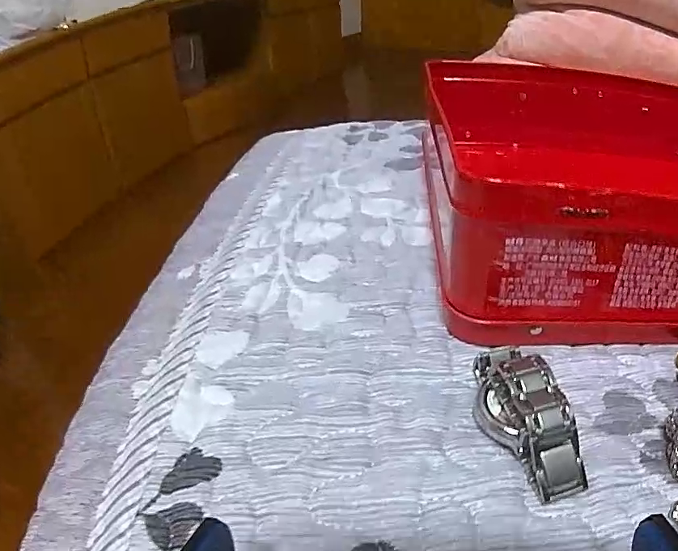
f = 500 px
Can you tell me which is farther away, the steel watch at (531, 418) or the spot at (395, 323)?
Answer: the spot at (395, 323)
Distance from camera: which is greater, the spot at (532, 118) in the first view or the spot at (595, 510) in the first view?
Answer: the spot at (532, 118) in the first view
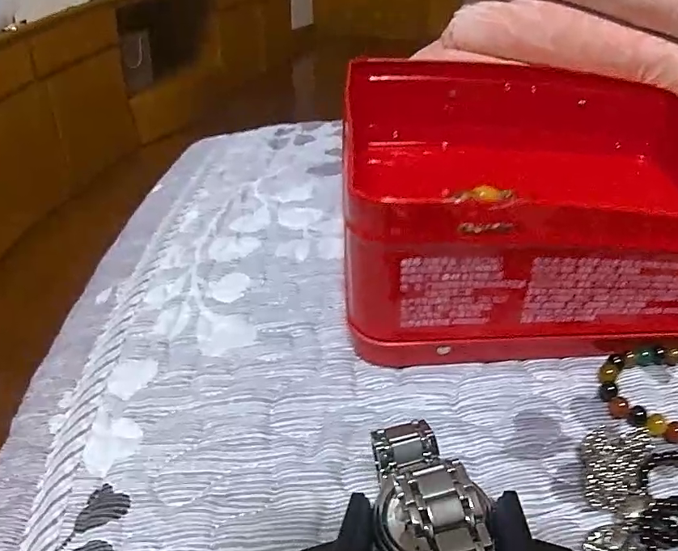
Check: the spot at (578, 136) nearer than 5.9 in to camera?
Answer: no
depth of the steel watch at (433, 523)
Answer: roughly 3.8 in
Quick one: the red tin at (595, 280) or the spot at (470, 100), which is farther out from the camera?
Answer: the spot at (470, 100)
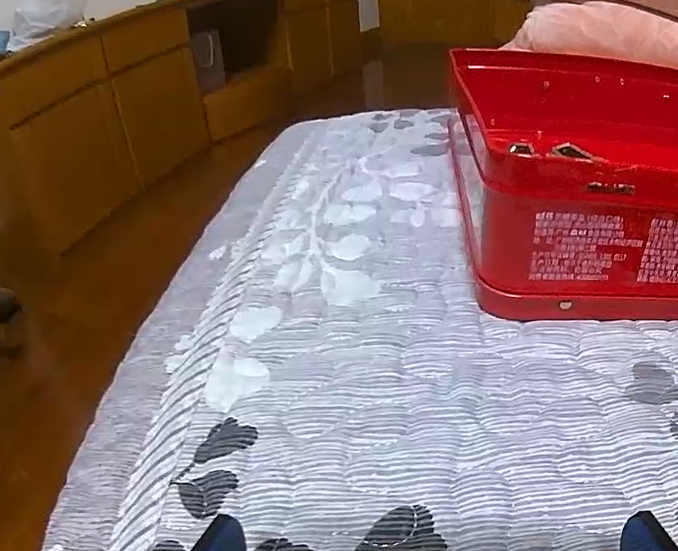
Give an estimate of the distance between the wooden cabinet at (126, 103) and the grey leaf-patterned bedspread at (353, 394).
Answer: roughly 61.8 in
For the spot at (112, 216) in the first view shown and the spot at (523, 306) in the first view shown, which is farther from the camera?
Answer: the spot at (112, 216) in the first view shown
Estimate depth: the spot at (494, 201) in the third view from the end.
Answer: roughly 5.9 in
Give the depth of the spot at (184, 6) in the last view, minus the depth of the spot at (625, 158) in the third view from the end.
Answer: 46.6 in
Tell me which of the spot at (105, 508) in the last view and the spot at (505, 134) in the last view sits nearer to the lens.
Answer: the spot at (105, 508) in the last view
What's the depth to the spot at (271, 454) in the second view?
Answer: roughly 6.1 in
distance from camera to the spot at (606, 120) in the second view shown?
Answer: roughly 13.3 in
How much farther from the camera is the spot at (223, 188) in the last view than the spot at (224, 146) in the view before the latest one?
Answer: 45.9 in
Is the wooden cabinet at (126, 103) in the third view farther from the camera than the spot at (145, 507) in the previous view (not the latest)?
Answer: yes
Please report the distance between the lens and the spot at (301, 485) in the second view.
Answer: roughly 5.6 in
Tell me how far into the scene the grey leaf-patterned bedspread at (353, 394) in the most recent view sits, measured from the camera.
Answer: roughly 6.5 in
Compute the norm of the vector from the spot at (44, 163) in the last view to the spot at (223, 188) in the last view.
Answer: roughly 23.0 in
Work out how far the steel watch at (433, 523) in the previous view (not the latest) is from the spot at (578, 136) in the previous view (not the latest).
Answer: roughly 13.5 in
